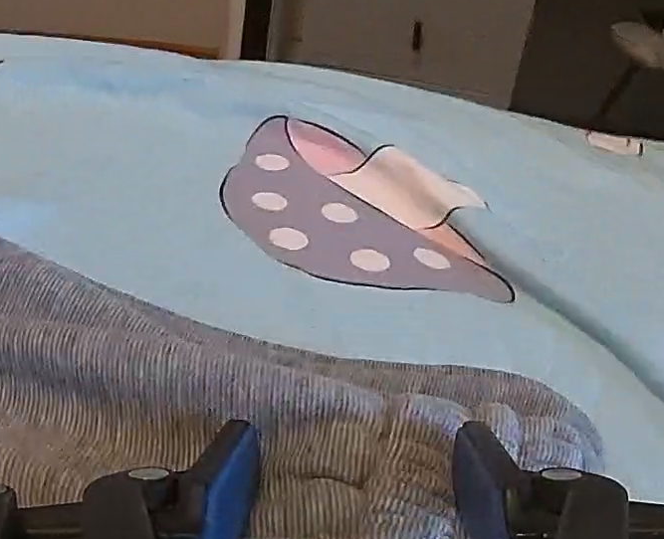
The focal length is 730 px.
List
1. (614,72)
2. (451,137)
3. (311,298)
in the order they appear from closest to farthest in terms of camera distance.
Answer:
(311,298) → (451,137) → (614,72)

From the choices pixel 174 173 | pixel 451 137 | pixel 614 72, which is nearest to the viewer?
pixel 174 173

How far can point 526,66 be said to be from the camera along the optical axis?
140.5 cm

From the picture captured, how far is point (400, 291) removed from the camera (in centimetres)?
30.5

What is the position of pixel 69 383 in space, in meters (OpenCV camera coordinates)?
(-0.053, 0.023, 0.142)

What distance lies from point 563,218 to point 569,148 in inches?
3.62

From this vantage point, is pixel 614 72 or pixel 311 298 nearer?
pixel 311 298

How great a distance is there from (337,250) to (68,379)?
0.191 meters

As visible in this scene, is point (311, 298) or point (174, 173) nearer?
point (311, 298)

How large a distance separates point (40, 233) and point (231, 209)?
87 mm

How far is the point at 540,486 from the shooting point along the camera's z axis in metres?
0.099

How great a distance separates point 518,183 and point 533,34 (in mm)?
1111

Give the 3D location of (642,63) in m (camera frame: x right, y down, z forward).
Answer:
(0.567, -0.380, 1.250)

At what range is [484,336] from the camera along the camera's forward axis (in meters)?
0.287

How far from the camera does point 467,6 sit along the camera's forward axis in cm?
127.7

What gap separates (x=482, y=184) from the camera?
1.232 feet

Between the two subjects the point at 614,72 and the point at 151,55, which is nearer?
the point at 151,55

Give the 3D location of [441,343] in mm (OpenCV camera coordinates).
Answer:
(41, 28, 281)

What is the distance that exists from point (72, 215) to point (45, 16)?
163.2cm

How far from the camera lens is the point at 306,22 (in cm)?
132.8

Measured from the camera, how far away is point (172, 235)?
0.313 metres

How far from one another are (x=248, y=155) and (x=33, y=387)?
0.803ft

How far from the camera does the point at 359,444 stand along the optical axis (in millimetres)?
137
